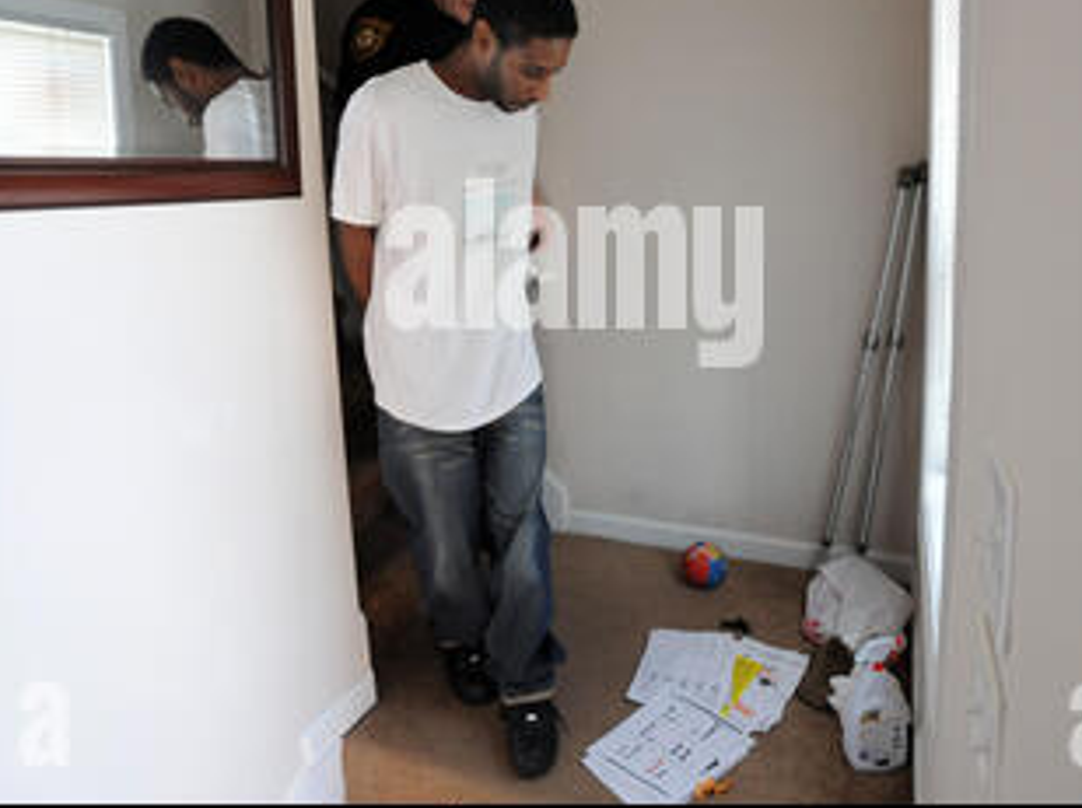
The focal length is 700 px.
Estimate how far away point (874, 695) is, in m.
1.401
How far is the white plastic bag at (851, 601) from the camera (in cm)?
178.5
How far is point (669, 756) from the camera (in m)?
1.432
